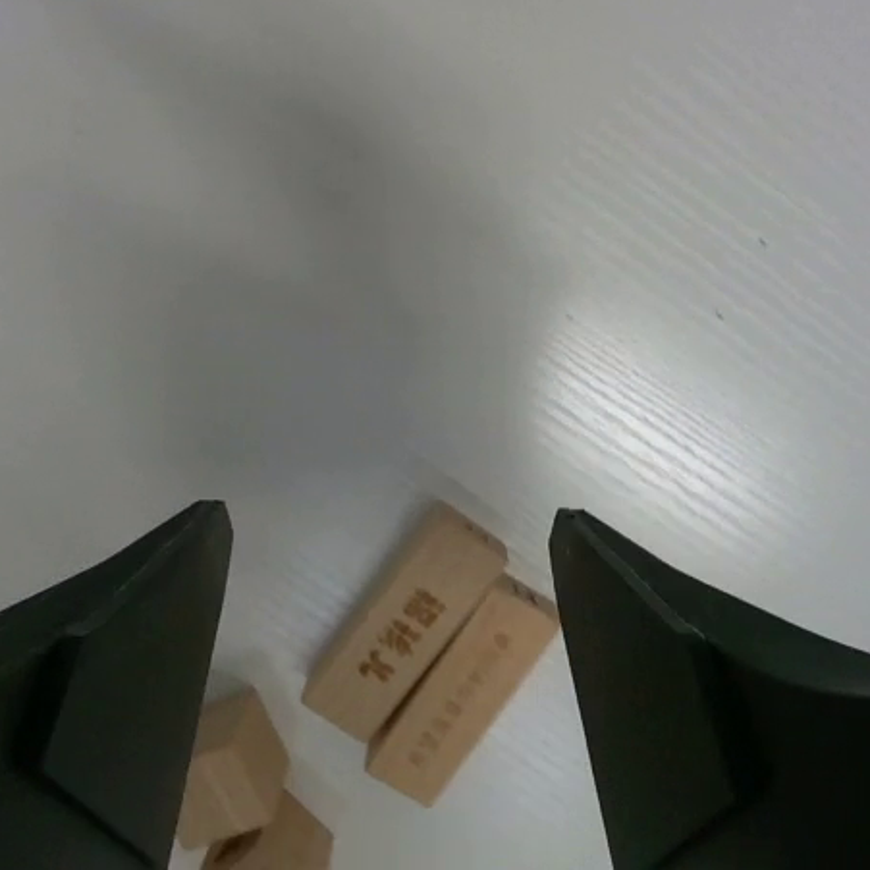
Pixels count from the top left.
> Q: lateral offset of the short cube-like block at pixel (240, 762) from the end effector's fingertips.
The arm's lateral step to align the jaws with the short cube-like block at pixel (240, 762) is 4.3 cm to the left.
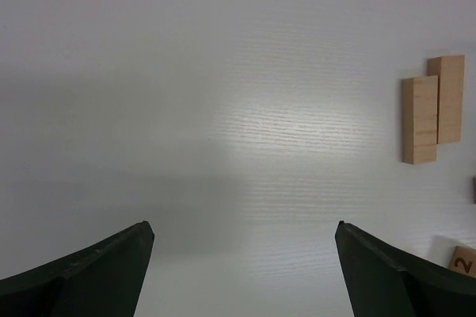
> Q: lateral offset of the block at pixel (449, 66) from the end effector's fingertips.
The arm's lateral step to align the jaws with the block at pixel (449, 66) is 17.5 cm to the right.
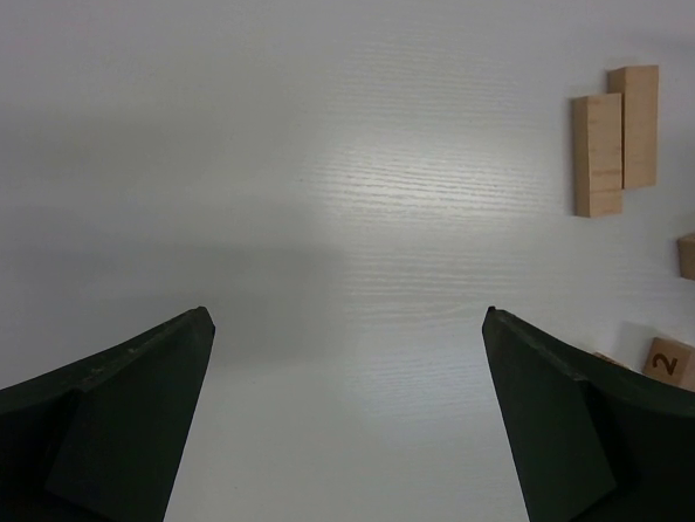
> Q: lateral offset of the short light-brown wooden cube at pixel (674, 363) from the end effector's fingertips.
The arm's lateral step to align the jaws with the short light-brown wooden cube at pixel (674, 363) is 22.2 cm to the right.
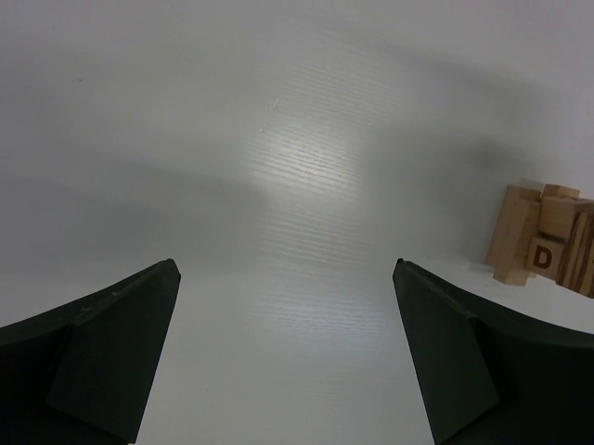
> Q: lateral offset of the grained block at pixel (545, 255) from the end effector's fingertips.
The arm's lateral step to align the jaws with the grained block at pixel (545, 255) is 20.9 cm to the right.
